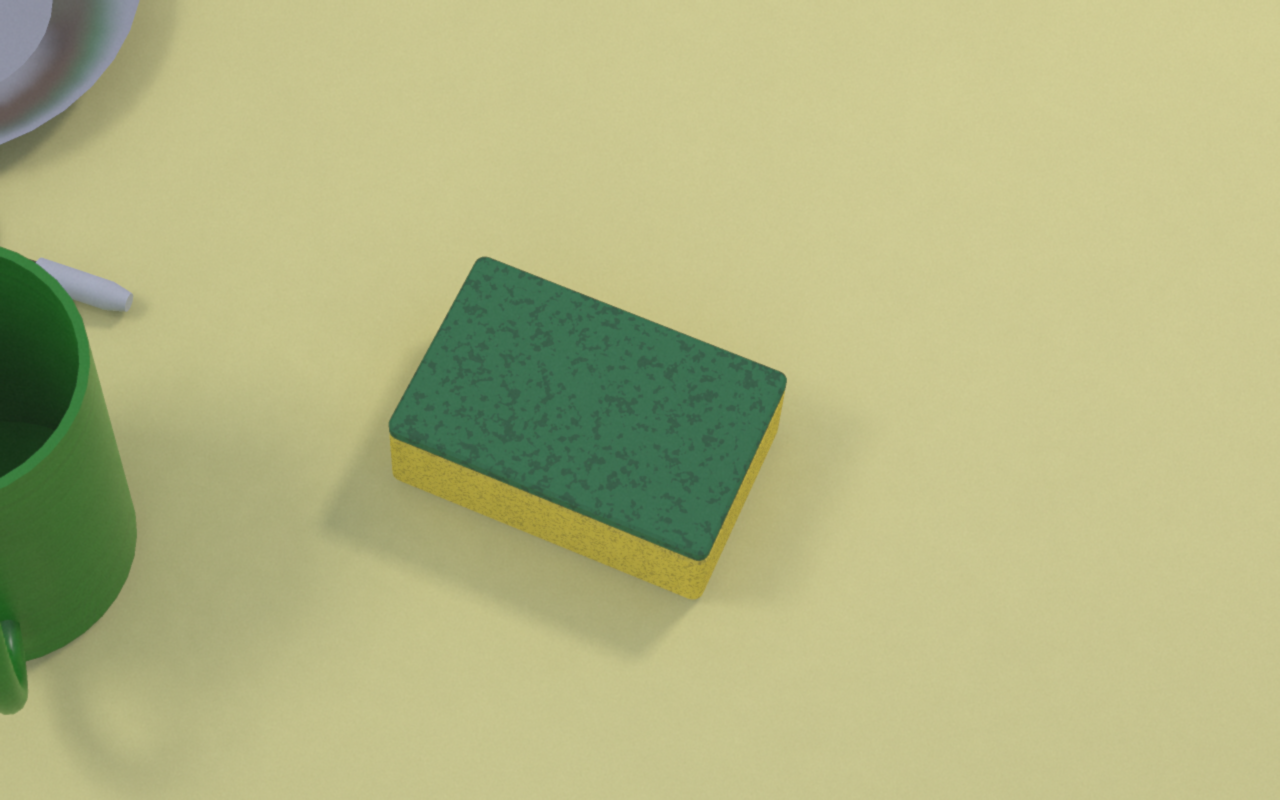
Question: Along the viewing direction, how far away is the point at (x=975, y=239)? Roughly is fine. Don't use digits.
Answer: Ninety-two centimetres

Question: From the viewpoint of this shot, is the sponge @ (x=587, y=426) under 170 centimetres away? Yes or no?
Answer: Yes

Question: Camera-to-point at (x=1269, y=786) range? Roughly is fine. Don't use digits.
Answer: Eighty-three centimetres

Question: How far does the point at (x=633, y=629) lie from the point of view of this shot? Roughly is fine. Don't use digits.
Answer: Eighty-four centimetres

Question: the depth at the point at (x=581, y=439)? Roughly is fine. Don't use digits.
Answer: Eighty-three centimetres

